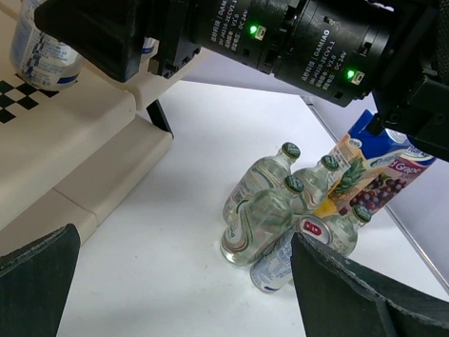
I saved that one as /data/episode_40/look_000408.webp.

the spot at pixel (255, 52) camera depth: 214 millimetres
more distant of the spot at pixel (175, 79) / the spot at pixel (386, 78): the spot at pixel (175, 79)
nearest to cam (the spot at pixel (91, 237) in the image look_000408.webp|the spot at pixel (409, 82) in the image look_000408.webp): the spot at pixel (409, 82) in the image look_000408.webp
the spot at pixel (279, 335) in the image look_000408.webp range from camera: 511 millimetres
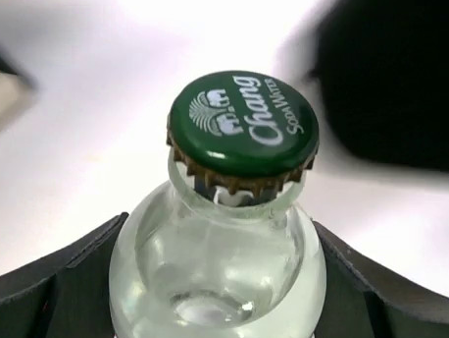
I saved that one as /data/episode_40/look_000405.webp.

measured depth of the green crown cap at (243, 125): 73 millimetres
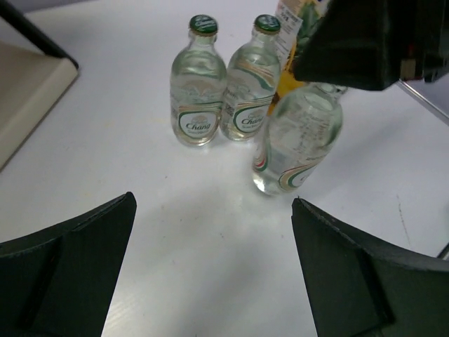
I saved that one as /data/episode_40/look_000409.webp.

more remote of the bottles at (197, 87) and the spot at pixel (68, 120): the spot at pixel (68, 120)
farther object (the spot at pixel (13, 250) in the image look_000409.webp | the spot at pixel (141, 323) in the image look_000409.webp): the spot at pixel (141, 323) in the image look_000409.webp
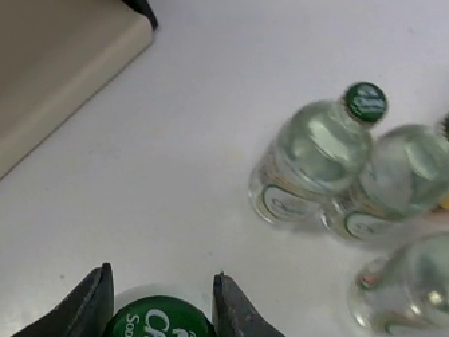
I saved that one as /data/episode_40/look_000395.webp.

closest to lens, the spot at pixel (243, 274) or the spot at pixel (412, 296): the spot at pixel (412, 296)
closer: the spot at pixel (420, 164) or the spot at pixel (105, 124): the spot at pixel (420, 164)
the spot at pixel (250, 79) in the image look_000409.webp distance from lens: 304 millimetres
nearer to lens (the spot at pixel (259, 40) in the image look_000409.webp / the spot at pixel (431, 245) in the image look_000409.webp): the spot at pixel (259, 40) in the image look_000409.webp
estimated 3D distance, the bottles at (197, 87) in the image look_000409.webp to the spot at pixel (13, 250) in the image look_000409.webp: 244 millimetres
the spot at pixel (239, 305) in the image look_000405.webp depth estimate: 97 millimetres
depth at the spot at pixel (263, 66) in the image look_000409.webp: 297 millimetres
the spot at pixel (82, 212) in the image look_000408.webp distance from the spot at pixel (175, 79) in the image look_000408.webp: 210 millimetres
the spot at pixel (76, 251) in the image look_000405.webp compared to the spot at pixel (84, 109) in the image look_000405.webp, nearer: the spot at pixel (76, 251) in the image look_000405.webp
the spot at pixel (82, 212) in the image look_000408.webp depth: 473 millimetres
